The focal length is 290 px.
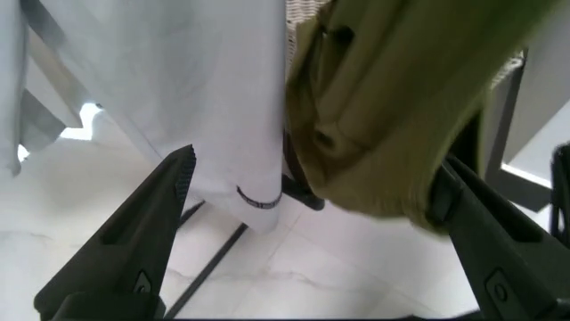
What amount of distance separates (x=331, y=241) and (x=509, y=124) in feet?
2.251

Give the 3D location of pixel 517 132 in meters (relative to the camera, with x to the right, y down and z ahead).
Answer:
(0.662, -0.085, 0.802)

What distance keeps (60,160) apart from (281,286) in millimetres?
765

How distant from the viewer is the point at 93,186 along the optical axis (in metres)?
0.817

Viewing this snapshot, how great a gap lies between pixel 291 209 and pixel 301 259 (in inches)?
5.67

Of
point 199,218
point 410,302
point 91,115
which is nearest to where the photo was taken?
point 410,302

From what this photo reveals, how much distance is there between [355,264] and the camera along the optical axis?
70.8 cm

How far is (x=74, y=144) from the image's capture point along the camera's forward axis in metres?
0.914

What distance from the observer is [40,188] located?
0.807 m

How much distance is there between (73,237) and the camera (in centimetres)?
72.1

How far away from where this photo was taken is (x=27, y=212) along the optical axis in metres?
0.761

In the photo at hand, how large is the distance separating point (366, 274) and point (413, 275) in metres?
0.115

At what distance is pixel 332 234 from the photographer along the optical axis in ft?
2.486

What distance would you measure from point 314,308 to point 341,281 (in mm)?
91

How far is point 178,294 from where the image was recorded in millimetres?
646

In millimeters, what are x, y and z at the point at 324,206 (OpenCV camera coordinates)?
(119, 123, 810)

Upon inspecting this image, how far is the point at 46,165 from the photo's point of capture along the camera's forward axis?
85.9 centimetres

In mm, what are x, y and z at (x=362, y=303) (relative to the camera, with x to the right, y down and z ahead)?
(182, 319, 651)

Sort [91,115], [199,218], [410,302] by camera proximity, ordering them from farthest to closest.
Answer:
[91,115], [199,218], [410,302]

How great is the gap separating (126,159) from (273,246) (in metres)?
0.532

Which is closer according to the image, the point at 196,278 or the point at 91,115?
the point at 196,278

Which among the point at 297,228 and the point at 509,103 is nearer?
the point at 297,228

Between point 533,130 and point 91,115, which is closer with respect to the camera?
point 533,130
